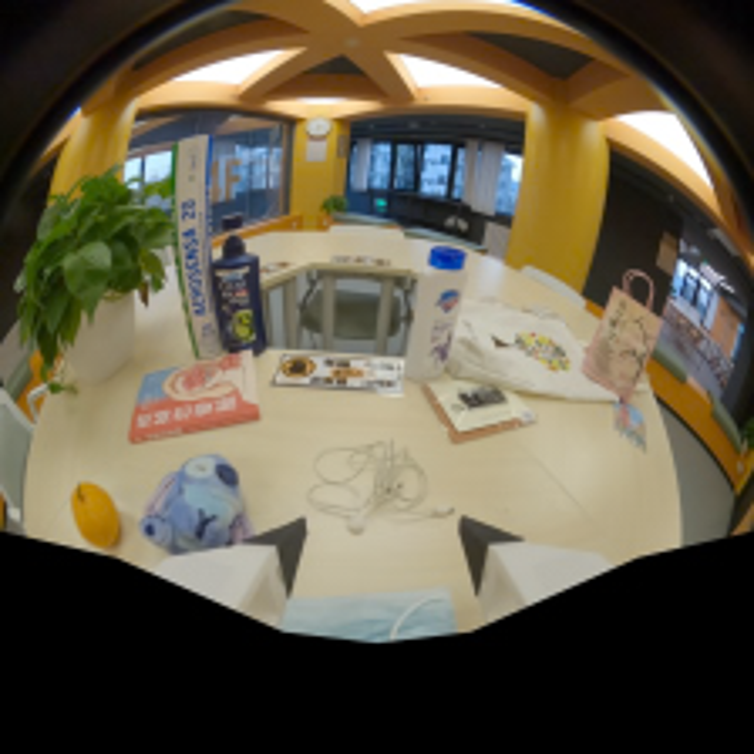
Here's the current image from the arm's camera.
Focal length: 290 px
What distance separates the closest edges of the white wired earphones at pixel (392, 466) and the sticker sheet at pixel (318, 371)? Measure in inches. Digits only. 4.1
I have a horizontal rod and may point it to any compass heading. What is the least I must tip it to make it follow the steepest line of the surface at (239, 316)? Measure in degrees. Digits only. 88
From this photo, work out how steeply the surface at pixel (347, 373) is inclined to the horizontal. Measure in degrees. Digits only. 0
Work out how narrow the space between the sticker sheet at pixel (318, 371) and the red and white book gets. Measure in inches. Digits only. 1.3
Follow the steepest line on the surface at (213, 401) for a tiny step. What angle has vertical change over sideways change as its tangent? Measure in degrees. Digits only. 2
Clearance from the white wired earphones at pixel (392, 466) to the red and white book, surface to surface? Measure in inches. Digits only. 3.6
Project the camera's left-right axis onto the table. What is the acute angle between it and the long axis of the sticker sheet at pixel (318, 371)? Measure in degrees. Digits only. 4
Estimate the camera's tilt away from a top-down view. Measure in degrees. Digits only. 53
